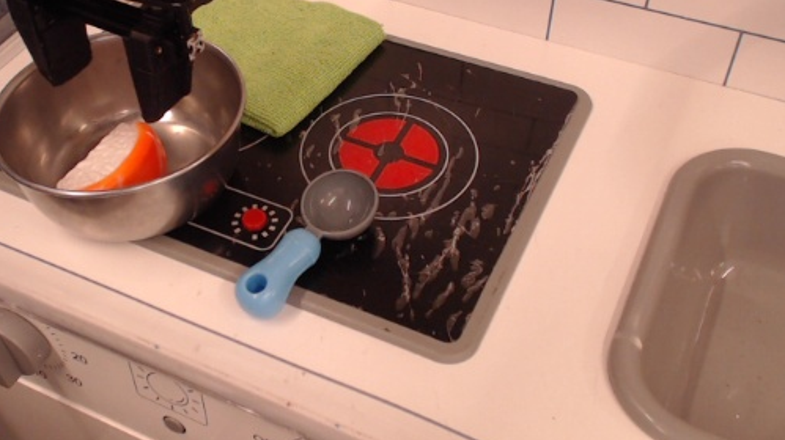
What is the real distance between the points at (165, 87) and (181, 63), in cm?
1.2
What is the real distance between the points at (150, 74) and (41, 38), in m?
0.063
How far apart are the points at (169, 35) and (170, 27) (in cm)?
0.4
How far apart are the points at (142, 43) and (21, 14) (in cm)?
6.9
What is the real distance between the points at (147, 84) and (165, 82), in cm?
1.6
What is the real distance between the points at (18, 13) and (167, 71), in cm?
6.9
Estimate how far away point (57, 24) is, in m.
0.426
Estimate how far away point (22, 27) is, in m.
0.417
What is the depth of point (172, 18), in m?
0.385
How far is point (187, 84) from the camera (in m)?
0.422
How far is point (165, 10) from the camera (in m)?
0.383
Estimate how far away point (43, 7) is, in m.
0.413
